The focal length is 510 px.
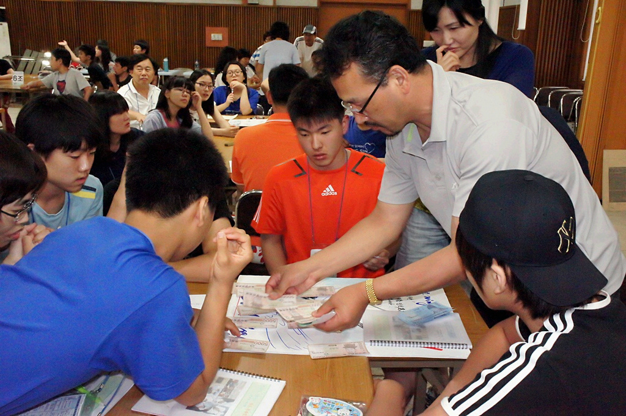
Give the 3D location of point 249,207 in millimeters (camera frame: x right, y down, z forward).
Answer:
(-309, -3, 2449)

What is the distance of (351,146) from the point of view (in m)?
3.00

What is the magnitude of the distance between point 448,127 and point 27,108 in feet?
5.25

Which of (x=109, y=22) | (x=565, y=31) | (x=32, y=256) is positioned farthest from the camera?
(x=109, y=22)

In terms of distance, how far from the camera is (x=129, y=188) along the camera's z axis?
1250 mm

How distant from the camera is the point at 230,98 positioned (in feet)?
19.5

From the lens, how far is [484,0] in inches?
358

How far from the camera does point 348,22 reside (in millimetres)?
1390

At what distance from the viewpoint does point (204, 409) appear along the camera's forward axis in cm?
118

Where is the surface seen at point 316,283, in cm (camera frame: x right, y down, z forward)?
(1, 28, 187)

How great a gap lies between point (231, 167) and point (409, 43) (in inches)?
79.4

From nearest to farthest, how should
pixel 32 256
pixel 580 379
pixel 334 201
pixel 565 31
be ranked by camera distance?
pixel 580 379, pixel 32 256, pixel 334 201, pixel 565 31

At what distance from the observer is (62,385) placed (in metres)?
1.07

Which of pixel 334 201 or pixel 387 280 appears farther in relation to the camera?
pixel 334 201

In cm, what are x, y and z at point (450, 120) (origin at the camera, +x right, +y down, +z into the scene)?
(38, -24, 139)

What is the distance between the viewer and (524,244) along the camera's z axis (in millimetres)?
945

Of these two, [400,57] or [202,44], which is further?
[202,44]

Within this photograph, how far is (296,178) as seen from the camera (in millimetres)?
2262

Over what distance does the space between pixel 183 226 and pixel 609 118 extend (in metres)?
4.91

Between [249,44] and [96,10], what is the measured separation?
4061mm

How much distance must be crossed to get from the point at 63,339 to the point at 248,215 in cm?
151

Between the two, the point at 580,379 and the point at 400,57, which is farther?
the point at 400,57

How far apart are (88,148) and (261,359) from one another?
112 centimetres
